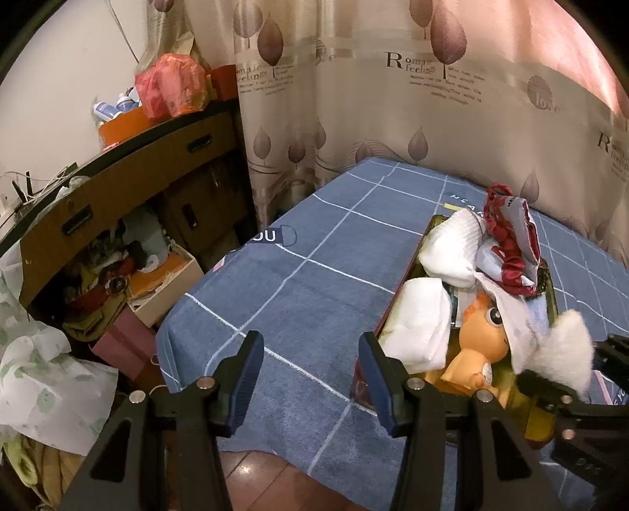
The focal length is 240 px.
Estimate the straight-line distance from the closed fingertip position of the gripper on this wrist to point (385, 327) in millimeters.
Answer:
77

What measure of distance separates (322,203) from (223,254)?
65.3 centimetres

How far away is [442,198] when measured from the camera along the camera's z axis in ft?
1.325

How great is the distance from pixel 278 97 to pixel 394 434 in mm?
686

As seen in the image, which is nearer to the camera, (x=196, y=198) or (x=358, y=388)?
(x=358, y=388)

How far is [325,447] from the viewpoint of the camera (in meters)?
0.144

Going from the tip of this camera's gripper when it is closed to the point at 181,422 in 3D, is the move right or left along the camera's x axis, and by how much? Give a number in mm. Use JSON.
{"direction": "left", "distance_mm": 38}

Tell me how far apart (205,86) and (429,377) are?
850 mm

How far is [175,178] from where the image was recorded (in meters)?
0.580

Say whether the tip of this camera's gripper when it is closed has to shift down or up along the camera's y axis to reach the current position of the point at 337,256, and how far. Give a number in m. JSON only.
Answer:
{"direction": "up", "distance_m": 0.053}

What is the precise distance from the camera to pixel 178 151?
54.9 cm

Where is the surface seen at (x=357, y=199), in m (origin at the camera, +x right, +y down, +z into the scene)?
(0.081, -0.125, 0.399)

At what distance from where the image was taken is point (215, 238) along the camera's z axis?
32.69 inches

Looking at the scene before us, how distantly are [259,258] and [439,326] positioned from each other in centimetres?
22.1

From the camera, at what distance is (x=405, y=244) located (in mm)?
310

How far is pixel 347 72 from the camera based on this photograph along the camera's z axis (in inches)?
16.45

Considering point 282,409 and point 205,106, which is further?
point 205,106

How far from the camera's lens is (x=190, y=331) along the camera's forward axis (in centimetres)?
22.7

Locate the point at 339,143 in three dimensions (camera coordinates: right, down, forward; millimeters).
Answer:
(76, -334, 566)

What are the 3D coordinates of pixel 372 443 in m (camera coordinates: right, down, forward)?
(0.047, 0.128, 0.142)

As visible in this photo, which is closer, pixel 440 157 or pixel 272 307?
pixel 272 307

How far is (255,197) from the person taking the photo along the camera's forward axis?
0.699 m

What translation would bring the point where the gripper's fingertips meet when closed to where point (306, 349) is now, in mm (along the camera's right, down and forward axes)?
(-3, 35, 79)

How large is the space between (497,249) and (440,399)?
187mm

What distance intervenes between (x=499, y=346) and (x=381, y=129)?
1.810 feet

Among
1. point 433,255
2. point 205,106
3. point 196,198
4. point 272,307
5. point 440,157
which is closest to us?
point 433,255

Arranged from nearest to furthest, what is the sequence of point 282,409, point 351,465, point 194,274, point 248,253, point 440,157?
point 351,465
point 282,409
point 248,253
point 440,157
point 194,274
